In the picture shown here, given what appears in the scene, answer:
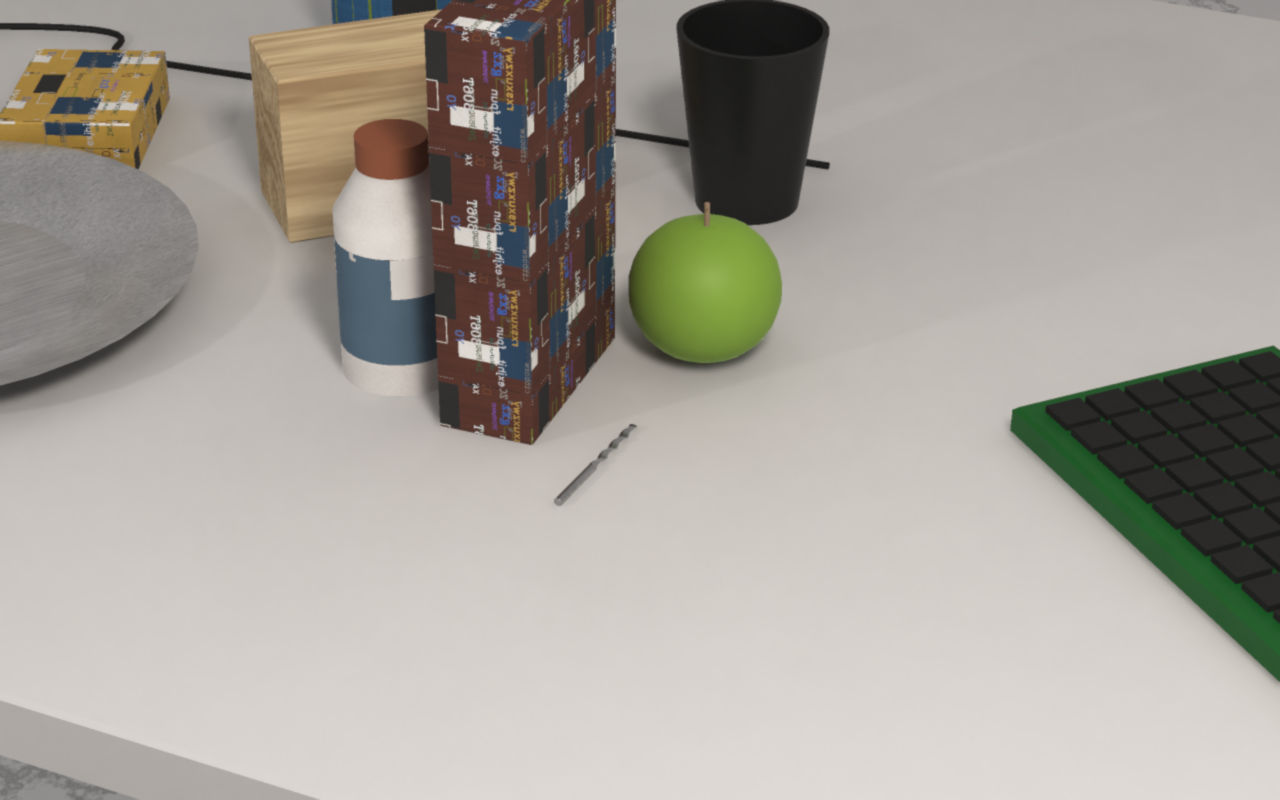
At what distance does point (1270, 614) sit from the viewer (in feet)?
2.882

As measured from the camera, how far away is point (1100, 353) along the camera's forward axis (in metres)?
1.063

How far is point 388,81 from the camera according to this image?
3.670 ft

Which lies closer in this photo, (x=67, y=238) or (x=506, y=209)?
(x=506, y=209)

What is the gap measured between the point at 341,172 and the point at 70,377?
17.0 centimetres

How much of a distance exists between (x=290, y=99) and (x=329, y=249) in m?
0.075

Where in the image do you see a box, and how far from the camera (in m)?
(89, 102), 1.208 m

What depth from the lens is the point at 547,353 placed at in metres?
0.990

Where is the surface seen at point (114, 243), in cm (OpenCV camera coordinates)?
(-24.1, -7.2, 112.2)

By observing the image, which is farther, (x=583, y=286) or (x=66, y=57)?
(x=66, y=57)

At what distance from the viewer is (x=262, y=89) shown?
1.136 meters

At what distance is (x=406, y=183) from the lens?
3.244ft

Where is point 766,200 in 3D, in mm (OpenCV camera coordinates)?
(60, -94, 1155)

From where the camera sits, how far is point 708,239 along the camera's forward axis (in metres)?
1.023

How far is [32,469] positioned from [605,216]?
25.5 centimetres

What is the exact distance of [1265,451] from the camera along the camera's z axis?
0.965 meters

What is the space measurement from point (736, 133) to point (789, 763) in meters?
0.391

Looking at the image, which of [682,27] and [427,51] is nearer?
[427,51]
